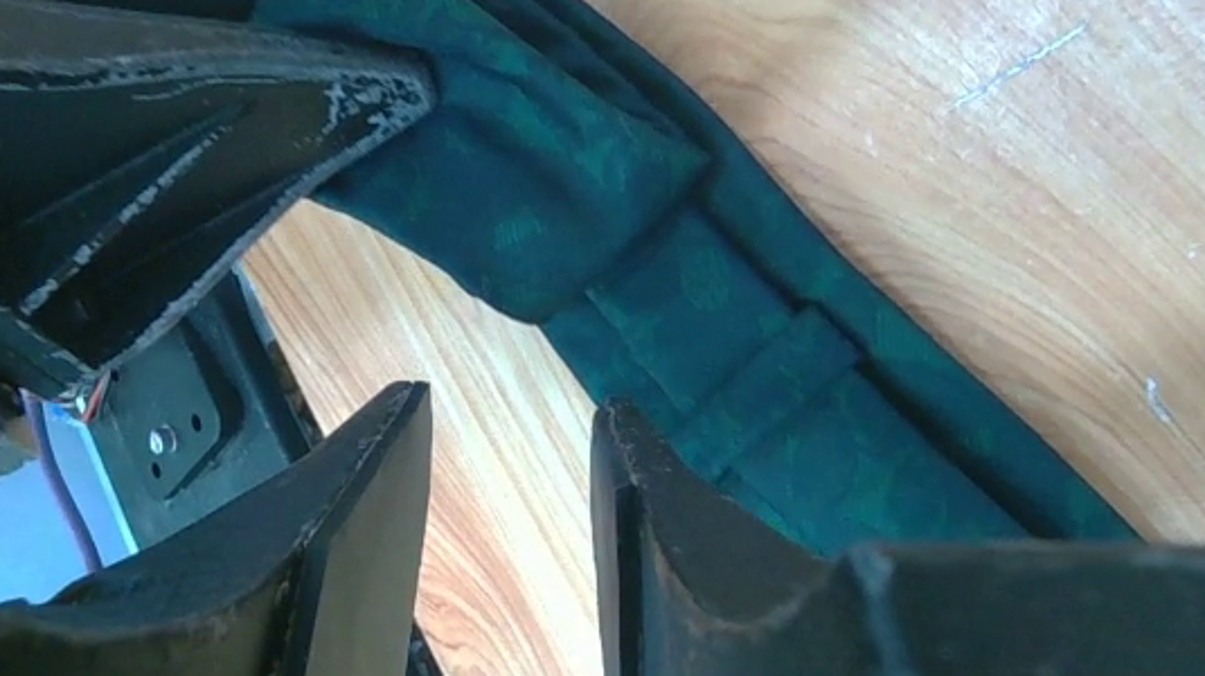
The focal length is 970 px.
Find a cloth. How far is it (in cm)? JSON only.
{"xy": [570, 183], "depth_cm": 18.2}
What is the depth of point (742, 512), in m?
0.094
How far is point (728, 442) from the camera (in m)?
0.184
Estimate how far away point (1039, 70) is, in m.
0.151
